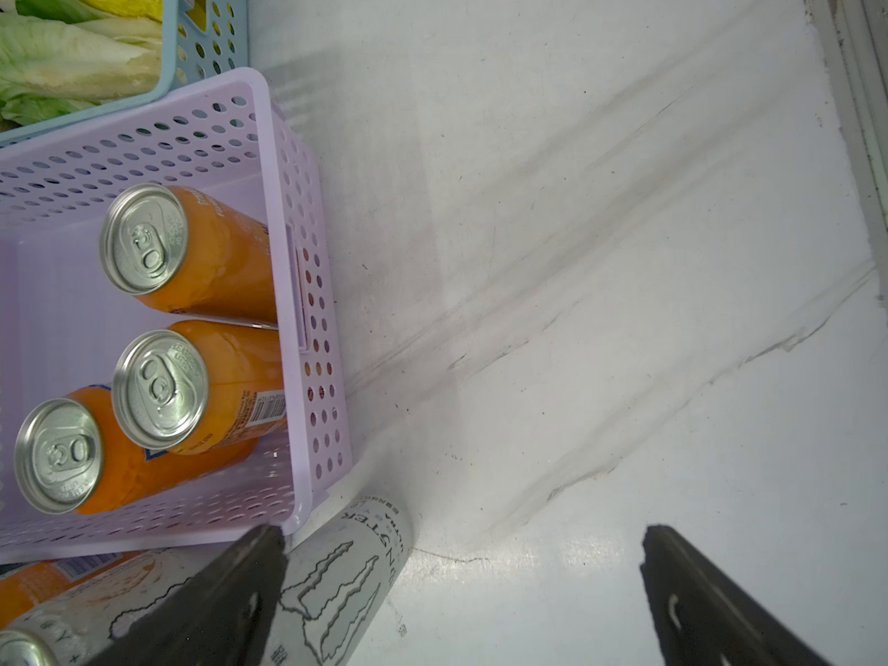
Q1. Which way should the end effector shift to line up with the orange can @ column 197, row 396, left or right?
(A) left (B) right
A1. (A) left

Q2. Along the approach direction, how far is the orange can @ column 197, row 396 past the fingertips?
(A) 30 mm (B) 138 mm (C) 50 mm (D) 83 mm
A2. (D) 83 mm

